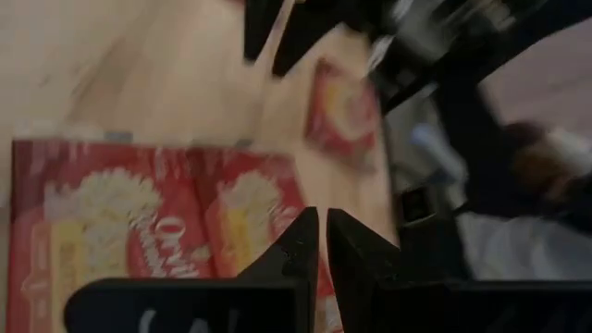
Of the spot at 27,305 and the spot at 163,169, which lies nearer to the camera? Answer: The spot at 27,305, I think.
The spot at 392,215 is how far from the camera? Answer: Close to 36.2 cm.
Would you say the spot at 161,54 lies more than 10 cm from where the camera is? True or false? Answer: true
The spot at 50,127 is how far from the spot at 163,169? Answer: My estimate is 6.9 cm.
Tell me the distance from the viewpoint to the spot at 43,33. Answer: I'd say 20.3 cm.
